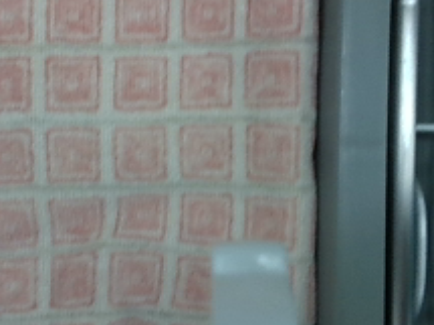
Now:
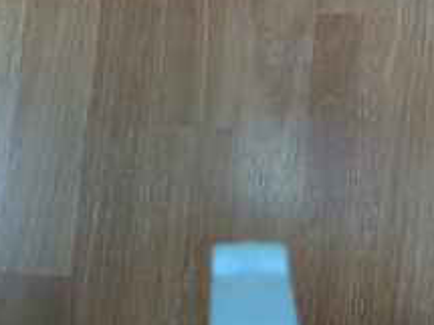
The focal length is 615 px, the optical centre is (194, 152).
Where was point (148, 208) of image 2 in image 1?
out of view
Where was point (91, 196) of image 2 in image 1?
out of view
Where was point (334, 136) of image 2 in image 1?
out of view
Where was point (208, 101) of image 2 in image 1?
out of view
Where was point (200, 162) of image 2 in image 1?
out of view
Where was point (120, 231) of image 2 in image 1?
out of view
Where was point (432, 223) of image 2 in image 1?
out of view
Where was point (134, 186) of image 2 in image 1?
out of view
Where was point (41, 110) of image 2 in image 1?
out of view
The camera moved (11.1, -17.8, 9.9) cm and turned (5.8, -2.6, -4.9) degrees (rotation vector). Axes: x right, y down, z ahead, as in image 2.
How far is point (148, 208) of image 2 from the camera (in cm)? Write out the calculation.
Same point in image 1: out of view, so can't triangulate
Estimated depth ~ 22.5 cm
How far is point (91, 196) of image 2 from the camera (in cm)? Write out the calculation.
Same point in image 1: out of view, so can't triangulate
Estimated depth ~ 22.6 cm
